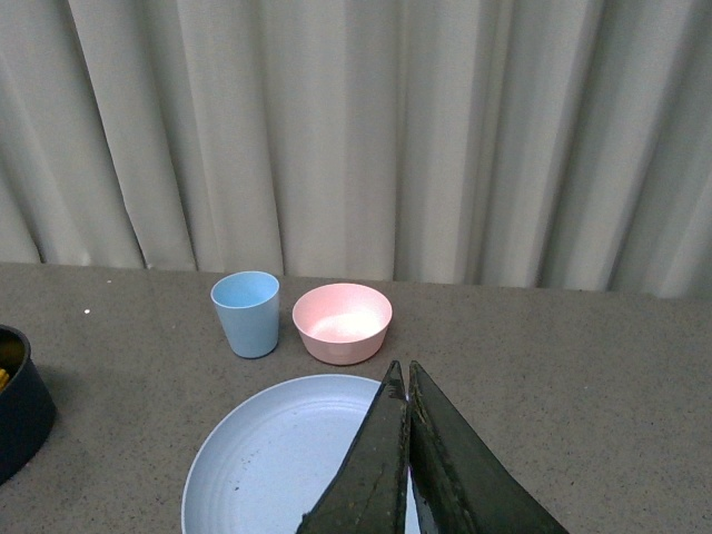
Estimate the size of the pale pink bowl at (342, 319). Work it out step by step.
Actual size ≈ 11.3 cm
Edges: (295, 323), (388, 323)
Size in the image = 388 − 295 = 93 px
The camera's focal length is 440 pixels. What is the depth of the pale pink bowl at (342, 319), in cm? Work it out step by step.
Depth = focal length × actual size ÷ size in the image = 440 × 11.3 ÷ 93 = 53.5 cm
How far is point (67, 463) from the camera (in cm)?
40.9
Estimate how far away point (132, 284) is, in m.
0.68
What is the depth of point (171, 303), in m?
0.63
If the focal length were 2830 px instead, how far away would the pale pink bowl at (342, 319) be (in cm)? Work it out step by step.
Depth = focal length × actual size ÷ size in the image = 2830 × 11.3 ÷ 93 = 343.9 cm
